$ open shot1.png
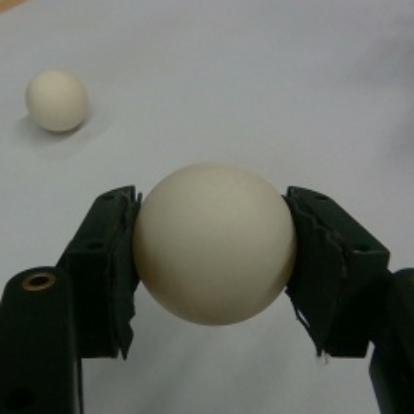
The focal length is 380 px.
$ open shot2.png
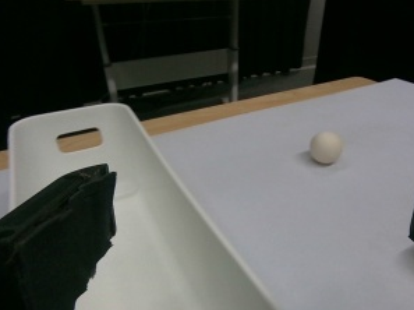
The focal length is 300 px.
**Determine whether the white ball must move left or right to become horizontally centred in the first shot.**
right

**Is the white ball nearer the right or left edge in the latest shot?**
right

